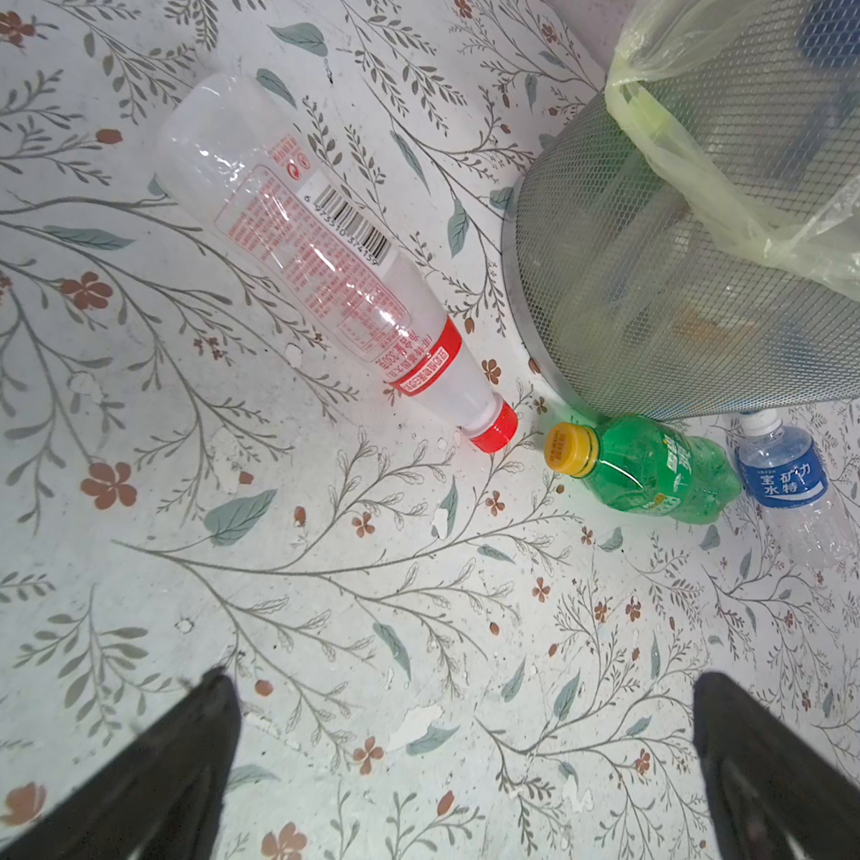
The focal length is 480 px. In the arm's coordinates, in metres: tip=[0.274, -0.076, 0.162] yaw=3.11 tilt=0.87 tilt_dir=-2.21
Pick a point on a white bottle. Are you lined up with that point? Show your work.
White bottle: pixel (237, 168)
Spot straight below the gripper: (288, 605)
Error right in the picture: about -0.044 m
Error up in the picture: about 0.155 m
Picture right, in the arm's axes = (cos(yaw), sin(yaw)) = (cos(3.11), sin(3.11)) = (-1.000, 0.032)
Picture up, in the arm's axes = (-sin(yaw), cos(yaw)) = (-0.032, -1.000)
Move = error right * picture right + error up * picture up = -0.044 * (-1.000, 0.032) + 0.155 * (-0.032, -1.000) = (0.039, -0.156) m
New position = tip + move = (0.274, -0.076) + (0.039, -0.156) = (0.313, -0.232) m
Length of the move = sqrt(0.039^2 + (-0.156)^2) = 0.161 m
Lined up (within 0.02 m)? 0.161 >= 0.02, so no
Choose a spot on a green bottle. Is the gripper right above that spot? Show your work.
Green bottle: pixel (653, 470)
Spot straight below the gripper: (288, 605)
Error right in the picture: about 0.201 m
Error up in the picture: about 0.066 m
Picture right, in the arm's axes = (cos(yaw), sin(yaw)) = (cos(3.11), sin(3.11)) = (-1.000, 0.032)
Picture up, in the arm's axes = (-sin(yaw), cos(yaw)) = (-0.032, -1.000)
Move = error right * picture right + error up * picture up = 0.201 * (-1.000, 0.032) + 0.066 * (-0.032, -1.000) = (-0.203, -0.060) m
New position = tip + move = (0.274, -0.076) + (-0.203, -0.060) = (0.071, -0.136) m
Length of the move = sqrt((-0.203)^2 + (-0.060)^2) = 0.212 m
Lined up (within 0.02 m)? 0.212 >= 0.02, so no
